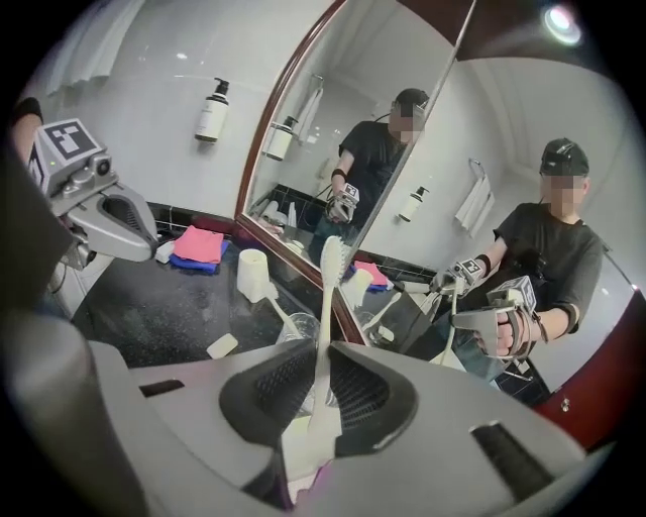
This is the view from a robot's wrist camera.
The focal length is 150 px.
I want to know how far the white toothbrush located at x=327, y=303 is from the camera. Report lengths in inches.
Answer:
roughly 5.1 inches
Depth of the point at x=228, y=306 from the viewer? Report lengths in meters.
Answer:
roughly 0.320 meters
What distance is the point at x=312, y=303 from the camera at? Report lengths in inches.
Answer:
roughly 15.7 inches
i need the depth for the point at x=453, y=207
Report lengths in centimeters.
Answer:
roughly 75.4 centimeters
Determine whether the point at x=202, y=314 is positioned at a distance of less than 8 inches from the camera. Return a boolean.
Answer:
false
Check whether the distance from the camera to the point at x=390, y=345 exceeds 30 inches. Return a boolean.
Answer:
false
